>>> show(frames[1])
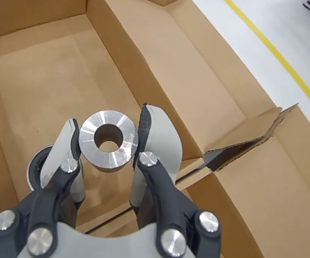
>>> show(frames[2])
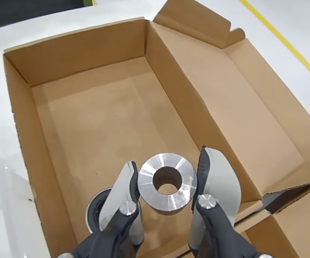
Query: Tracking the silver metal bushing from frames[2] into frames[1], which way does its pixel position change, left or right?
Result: Left
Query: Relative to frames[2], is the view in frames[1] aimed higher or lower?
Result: Lower
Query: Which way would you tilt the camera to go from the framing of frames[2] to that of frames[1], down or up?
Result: Down
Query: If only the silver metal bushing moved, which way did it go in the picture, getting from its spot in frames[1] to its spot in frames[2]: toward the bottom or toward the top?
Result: Toward the bottom
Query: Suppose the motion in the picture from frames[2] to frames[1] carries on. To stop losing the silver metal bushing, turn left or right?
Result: Left
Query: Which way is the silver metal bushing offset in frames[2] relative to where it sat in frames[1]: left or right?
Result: Right
